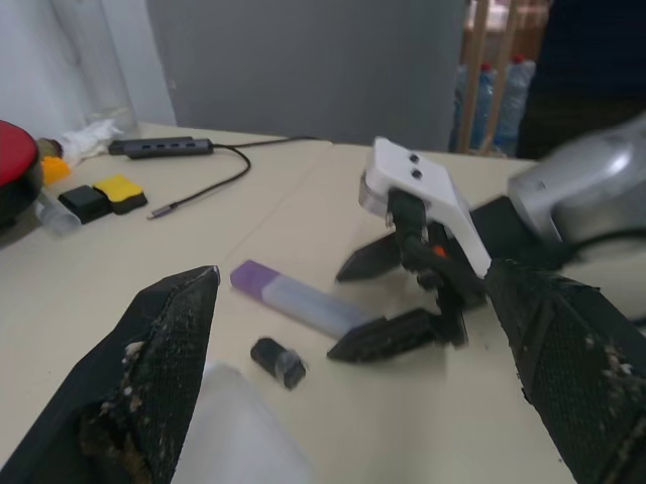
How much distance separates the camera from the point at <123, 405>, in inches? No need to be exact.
2 in
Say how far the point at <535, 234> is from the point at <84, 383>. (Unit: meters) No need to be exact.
0.22 m
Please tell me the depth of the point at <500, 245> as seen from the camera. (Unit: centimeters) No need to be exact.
22 cm
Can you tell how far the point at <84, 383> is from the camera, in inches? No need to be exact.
2 in
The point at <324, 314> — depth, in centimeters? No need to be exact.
28 cm
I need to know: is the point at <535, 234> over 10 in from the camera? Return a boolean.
false
